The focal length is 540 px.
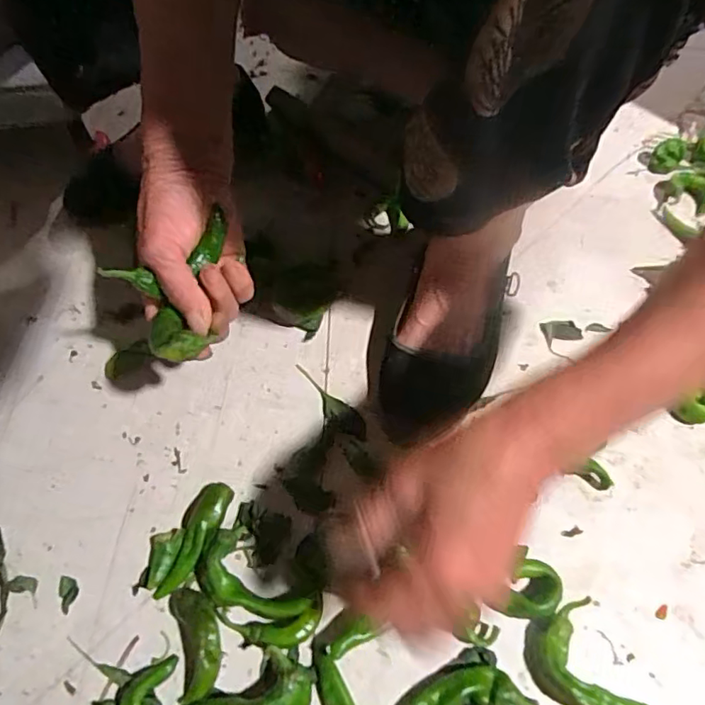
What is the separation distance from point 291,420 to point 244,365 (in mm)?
68

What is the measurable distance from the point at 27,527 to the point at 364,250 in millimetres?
390

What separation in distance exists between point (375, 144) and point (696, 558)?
483 millimetres

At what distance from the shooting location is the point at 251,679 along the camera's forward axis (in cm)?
36.0

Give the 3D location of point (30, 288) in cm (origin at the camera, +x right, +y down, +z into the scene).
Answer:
(-31.1, -6.2, 50.4)

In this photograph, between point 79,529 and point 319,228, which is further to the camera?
point 319,228

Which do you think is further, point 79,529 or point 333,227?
point 333,227

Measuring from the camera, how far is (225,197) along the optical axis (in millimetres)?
376

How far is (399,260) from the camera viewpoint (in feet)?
1.816

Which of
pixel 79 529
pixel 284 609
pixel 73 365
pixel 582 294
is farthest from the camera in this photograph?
pixel 582 294

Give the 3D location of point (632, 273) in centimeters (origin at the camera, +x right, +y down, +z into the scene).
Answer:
(27.9, -7.9, 56.7)

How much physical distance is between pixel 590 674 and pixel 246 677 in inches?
9.12

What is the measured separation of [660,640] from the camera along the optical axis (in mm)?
391

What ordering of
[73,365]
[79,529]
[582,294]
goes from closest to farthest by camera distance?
[79,529] < [73,365] < [582,294]

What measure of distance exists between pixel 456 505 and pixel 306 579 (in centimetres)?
18.1

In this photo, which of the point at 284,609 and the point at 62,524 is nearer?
the point at 284,609

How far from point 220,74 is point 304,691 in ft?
1.326

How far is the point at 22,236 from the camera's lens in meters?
0.538

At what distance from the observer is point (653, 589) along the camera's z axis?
0.410 meters

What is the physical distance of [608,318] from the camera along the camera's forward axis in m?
0.531

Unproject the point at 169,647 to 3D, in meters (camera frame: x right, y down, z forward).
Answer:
(-0.127, 0.203, 0.367)

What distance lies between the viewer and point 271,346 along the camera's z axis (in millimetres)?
491

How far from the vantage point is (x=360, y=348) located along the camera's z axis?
0.495 m
